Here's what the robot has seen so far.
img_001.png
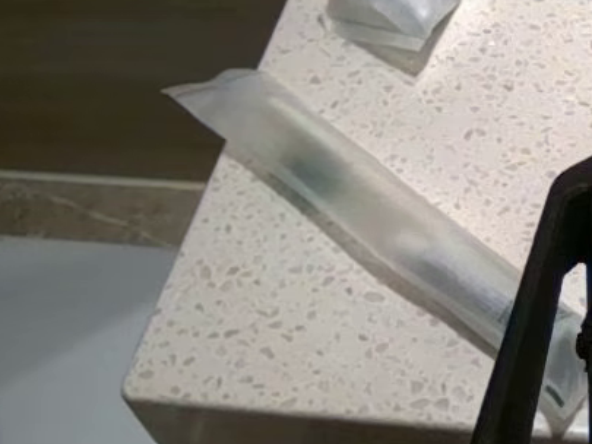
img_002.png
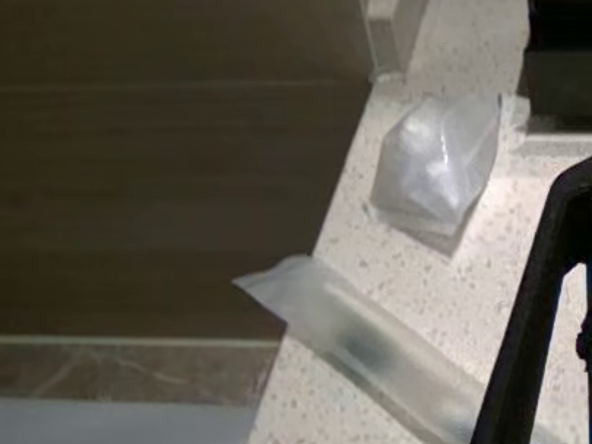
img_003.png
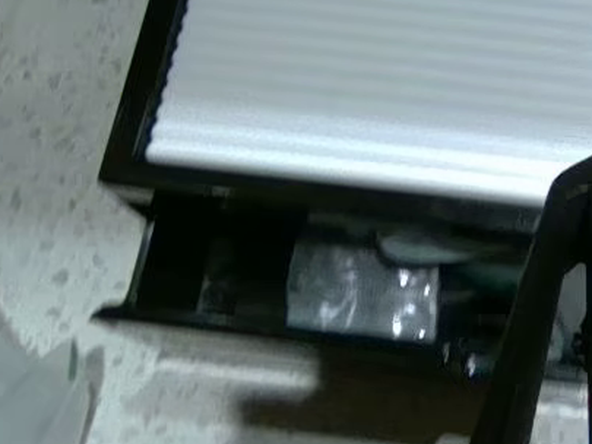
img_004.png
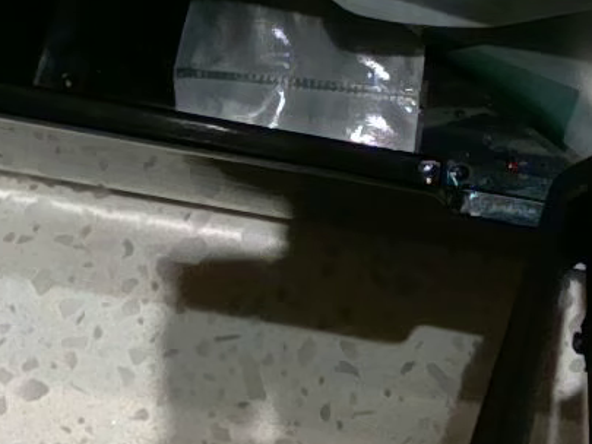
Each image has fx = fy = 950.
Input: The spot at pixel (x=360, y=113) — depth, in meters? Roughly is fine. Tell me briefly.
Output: That's 0.16 m.
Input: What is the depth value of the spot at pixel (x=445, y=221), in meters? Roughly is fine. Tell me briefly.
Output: About 0.14 m from the camera.
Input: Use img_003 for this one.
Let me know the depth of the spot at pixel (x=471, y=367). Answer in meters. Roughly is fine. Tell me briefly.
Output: 0.23 m or so.
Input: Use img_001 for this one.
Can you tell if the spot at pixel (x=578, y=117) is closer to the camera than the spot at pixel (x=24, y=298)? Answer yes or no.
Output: Yes.
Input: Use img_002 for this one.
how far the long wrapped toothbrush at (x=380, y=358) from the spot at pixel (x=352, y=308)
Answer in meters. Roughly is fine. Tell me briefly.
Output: Around 0.03 m.
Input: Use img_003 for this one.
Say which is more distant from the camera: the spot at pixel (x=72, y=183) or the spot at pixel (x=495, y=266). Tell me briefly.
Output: It's the spot at pixel (x=72, y=183).
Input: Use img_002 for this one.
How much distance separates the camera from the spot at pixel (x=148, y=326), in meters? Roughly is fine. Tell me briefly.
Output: It's 0.81 m away.
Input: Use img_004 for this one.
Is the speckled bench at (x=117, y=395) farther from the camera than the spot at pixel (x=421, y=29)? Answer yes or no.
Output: Yes.
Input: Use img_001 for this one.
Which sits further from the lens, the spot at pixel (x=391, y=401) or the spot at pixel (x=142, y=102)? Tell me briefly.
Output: My answer is the spot at pixel (x=142, y=102).
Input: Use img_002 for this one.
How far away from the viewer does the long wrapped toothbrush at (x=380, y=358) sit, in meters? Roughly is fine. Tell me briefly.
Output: Its depth is about 0.40 m.
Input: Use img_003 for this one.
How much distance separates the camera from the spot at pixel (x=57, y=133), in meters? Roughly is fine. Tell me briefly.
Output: I'd say 0.32 m.
